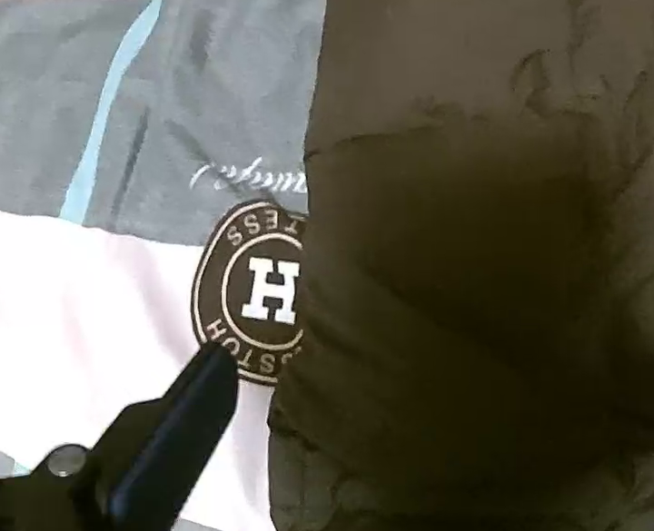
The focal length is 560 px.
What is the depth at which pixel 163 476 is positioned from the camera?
0.089 metres

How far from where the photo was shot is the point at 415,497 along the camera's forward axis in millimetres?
179

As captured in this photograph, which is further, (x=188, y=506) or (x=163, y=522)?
(x=188, y=506)

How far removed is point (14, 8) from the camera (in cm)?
34.4

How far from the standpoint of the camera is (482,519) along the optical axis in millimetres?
170

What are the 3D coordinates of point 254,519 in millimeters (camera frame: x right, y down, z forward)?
(-35, 108, 221)

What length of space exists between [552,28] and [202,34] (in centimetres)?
20.0

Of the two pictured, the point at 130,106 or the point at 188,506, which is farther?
the point at 130,106

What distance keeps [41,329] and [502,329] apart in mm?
233

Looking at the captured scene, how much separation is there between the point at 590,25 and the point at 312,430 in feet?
0.550

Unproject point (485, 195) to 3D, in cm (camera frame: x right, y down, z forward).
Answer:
(4.8, -2.1, 16.2)

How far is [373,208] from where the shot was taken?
18.1 centimetres

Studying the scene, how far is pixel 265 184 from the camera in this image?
0.256m

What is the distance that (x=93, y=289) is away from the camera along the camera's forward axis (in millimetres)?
266

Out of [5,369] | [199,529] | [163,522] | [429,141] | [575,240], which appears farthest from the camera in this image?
[5,369]

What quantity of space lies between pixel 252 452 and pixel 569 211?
0.160m

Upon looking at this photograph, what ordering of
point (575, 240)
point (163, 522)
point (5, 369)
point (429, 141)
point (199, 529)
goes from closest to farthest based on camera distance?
1. point (163, 522)
2. point (575, 240)
3. point (429, 141)
4. point (199, 529)
5. point (5, 369)

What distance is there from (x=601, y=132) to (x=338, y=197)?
90mm

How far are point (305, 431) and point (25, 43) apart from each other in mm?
321

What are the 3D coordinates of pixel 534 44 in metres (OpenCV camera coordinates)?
(0.066, -0.072, 0.161)

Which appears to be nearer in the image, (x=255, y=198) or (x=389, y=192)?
(x=389, y=192)

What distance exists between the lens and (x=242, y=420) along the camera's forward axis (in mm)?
231

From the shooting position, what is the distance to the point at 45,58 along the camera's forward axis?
318 millimetres
